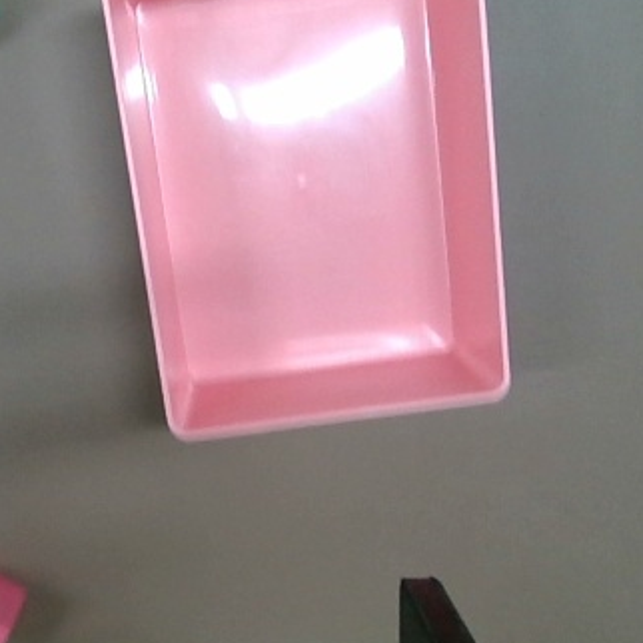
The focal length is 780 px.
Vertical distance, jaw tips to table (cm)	47
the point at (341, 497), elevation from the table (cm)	0
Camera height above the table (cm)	61
